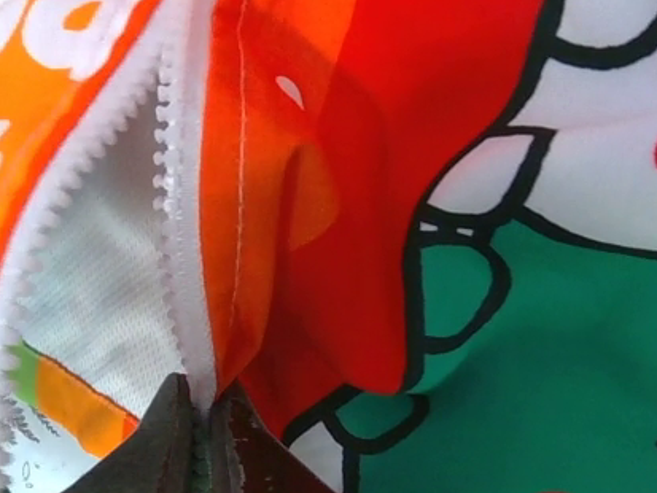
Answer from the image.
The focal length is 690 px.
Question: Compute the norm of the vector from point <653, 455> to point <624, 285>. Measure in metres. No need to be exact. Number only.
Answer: 0.03

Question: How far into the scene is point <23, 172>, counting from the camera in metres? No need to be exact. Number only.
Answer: 0.11

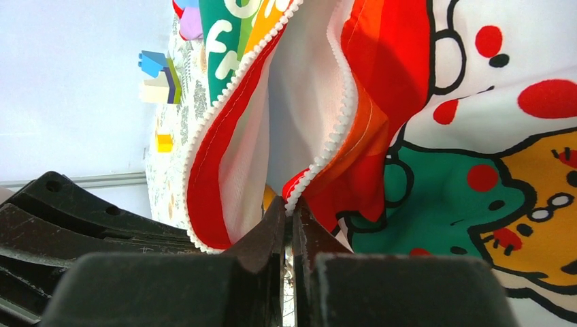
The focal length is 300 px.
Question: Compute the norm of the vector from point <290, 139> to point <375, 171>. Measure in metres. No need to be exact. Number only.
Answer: 0.07

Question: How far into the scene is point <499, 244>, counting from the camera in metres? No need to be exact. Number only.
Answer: 0.10

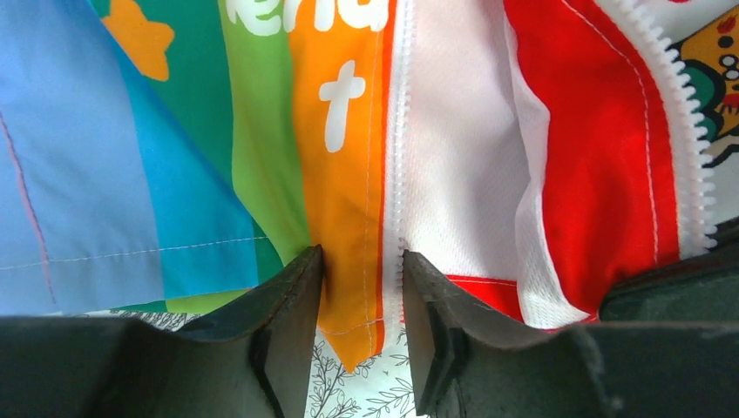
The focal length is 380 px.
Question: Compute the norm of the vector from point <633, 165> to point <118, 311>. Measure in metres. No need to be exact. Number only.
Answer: 0.19

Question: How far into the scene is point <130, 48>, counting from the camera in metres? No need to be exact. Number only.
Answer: 0.13

